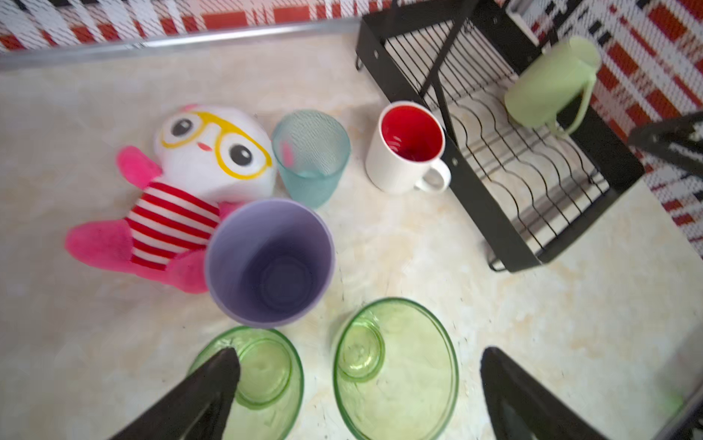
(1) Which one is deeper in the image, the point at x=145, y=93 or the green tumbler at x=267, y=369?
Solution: It's the point at x=145, y=93.
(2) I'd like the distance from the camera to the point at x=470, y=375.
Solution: Roughly 29.9 centimetres from the viewpoint.
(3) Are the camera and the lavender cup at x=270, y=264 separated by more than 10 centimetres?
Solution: yes
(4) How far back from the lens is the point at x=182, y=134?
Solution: The camera is 24.7 centimetres from the point at x=182, y=134.
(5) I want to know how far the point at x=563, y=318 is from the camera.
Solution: It's about 34.4 centimetres away.
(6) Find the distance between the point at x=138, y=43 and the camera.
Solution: It's 38.8 centimetres away.
